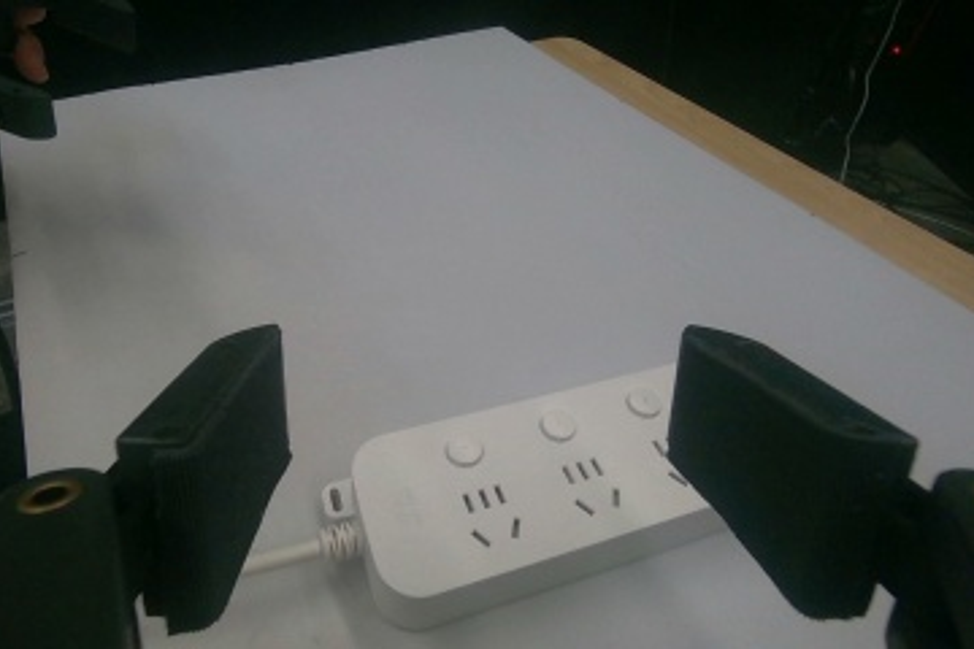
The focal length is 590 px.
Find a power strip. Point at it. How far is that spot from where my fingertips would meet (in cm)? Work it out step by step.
Where the fingertips would meet: at (459, 358), depth ≈ 11.2 cm
Power strip: at (523, 493), depth ≈ 22.6 cm
Ahead = object depth - fingertip depth = 22.6 - 11.2 = 11.4 cm
Right of the fingertips ≈ 3.4 cm
Down from the fingertips ≈ 5.9 cm
Straight-line distance = √(ahead² + right² + down²) = √(11.4² + 3.4² + 5.9²) = 13.3 cm
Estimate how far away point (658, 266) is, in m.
0.381
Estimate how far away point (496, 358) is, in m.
0.318
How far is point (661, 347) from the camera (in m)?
0.329
